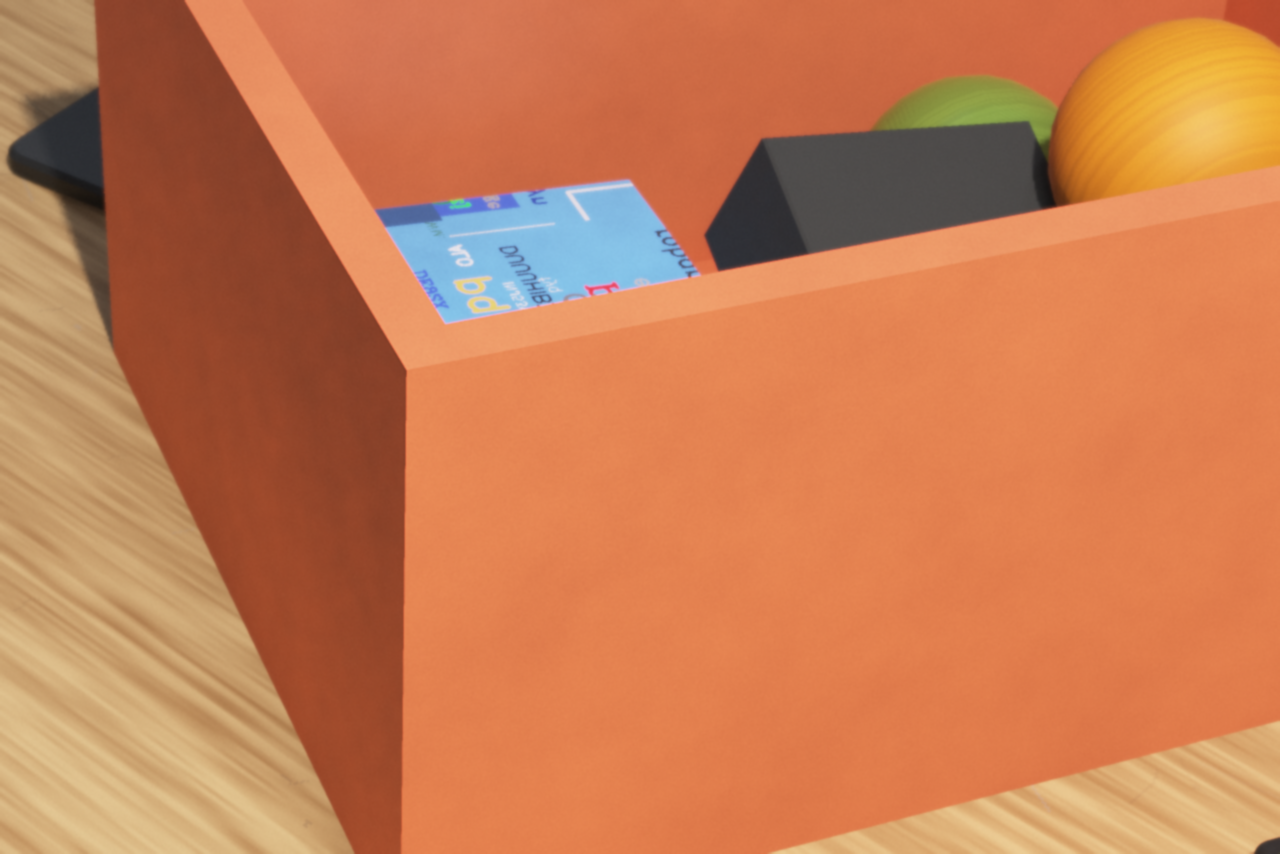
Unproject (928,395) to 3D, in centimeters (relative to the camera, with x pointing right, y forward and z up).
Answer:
(6.6, 72.1, 0.7)

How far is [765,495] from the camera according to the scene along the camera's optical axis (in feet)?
2.360

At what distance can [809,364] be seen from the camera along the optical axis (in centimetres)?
70.1

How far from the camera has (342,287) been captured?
27.26 inches

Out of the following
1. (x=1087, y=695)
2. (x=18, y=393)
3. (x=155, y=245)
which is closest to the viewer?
(x=1087, y=695)

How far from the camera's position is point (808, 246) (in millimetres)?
834

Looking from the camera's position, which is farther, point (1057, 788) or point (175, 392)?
point (175, 392)

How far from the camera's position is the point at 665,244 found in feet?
2.954

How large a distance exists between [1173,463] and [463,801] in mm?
189

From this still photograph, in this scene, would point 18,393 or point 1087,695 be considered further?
point 18,393

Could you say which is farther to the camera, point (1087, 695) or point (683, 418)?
point (1087, 695)

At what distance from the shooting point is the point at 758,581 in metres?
0.734

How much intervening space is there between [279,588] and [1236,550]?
0.791 ft

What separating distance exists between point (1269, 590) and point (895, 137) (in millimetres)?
161

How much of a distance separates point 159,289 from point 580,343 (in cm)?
23.2

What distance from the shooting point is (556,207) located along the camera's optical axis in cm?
91.0

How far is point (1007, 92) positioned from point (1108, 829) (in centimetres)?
24.1

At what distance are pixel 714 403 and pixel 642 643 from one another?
0.219 ft

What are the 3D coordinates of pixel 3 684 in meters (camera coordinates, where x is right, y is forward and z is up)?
(-0.166, 0.827, -0.067)

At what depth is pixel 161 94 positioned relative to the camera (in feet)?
2.696

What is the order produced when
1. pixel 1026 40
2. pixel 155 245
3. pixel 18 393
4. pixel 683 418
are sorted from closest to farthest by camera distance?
pixel 683 418 → pixel 155 245 → pixel 18 393 → pixel 1026 40

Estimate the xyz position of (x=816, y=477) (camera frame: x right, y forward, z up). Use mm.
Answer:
(40, 722, -11)

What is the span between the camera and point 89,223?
1004 millimetres
